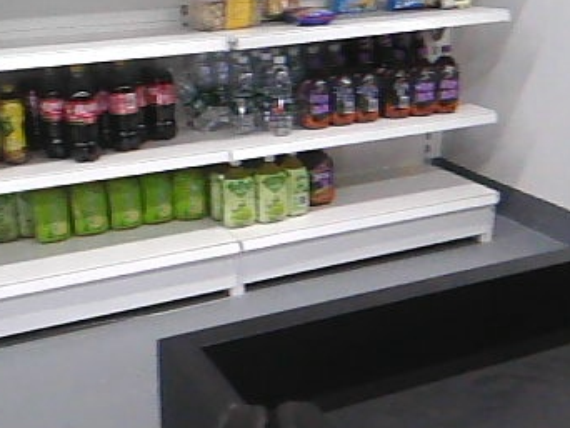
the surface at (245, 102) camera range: 2418 mm
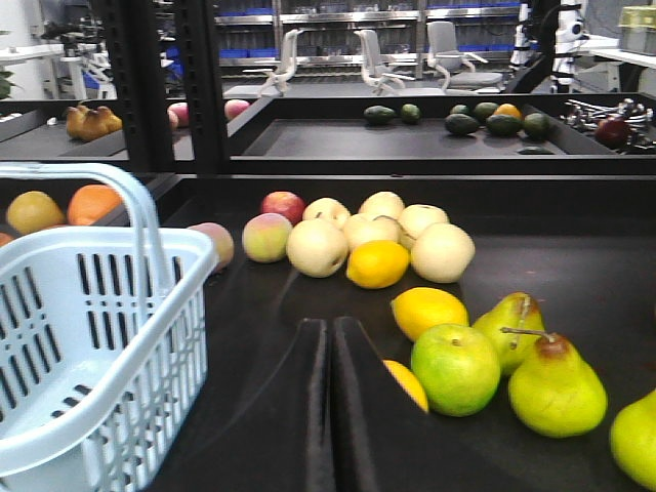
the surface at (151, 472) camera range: 398 mm
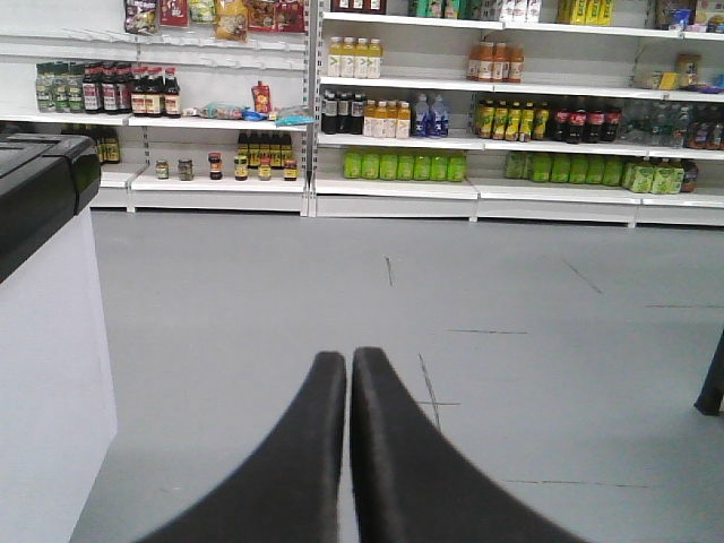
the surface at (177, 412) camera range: 1490 mm
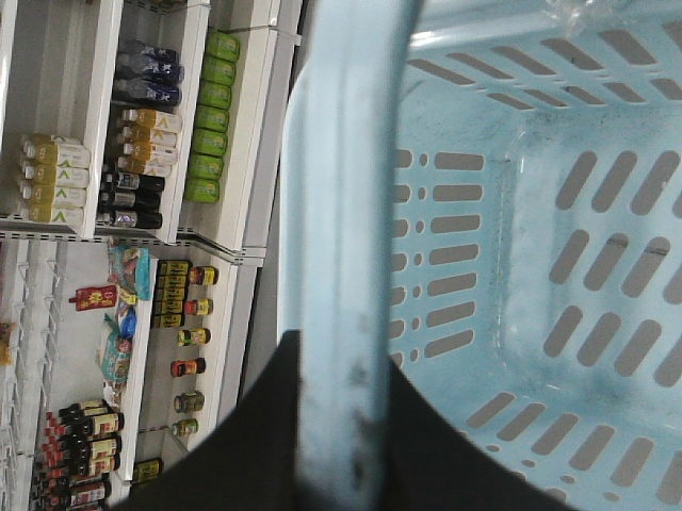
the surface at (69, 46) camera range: 1954 mm
